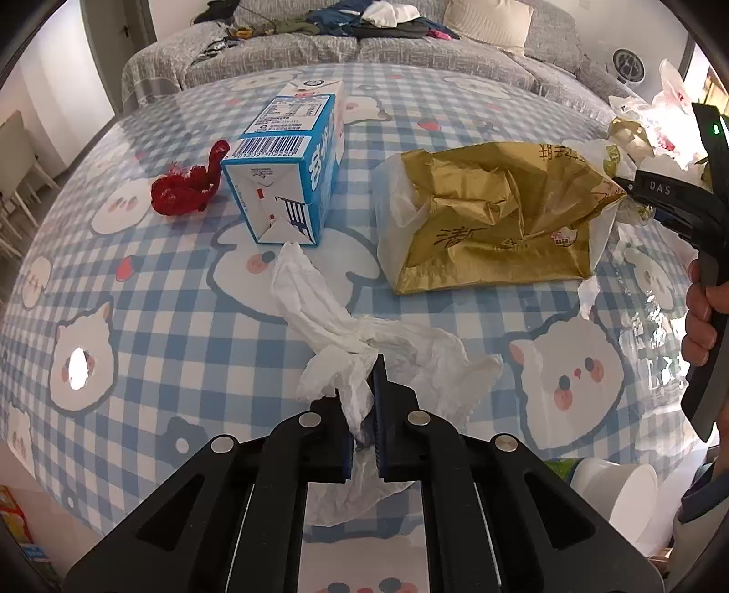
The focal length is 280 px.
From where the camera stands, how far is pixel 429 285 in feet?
0.470

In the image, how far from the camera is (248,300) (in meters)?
0.147

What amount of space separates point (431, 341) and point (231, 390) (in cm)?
9.9

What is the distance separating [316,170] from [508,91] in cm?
44.1

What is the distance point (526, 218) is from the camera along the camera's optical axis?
121mm

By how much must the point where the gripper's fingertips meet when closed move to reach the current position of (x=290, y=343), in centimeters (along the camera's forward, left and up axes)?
(0.6, 3.6, 1.3)

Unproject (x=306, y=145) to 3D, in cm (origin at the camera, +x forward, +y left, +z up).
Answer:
(11.0, 2.5, 6.8)

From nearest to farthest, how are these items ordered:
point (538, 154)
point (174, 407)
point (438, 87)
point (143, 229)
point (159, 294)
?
point (538, 154)
point (174, 407)
point (159, 294)
point (143, 229)
point (438, 87)

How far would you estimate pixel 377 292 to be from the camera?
151mm

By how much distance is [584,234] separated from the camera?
0.143 metres

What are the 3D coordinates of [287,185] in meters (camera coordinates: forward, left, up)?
(0.120, 0.035, 0.053)

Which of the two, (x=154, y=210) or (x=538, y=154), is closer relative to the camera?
(x=538, y=154)

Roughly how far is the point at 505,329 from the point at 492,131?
235 mm

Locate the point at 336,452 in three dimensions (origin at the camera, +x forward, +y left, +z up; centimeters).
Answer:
(6.8, 0.7, -4.1)

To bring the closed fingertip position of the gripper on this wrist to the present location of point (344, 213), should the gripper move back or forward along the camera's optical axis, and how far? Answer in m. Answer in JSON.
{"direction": "forward", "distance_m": 0.046}

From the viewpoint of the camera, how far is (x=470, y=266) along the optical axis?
142 mm

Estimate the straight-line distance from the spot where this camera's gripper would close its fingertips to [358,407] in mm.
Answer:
37

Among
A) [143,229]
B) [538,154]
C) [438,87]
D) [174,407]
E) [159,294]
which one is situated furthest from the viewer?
[438,87]

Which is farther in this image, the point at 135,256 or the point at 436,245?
the point at 135,256

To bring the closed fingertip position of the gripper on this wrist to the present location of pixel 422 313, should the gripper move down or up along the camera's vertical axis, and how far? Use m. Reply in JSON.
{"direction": "up", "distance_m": 0.027}

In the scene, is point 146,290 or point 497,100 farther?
point 497,100

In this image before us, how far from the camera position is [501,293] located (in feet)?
0.501

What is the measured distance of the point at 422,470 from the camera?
0.064 metres

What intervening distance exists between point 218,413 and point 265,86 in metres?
0.400

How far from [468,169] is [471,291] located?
0.072 m

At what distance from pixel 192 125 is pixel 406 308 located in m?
0.334

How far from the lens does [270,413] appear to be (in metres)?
0.121
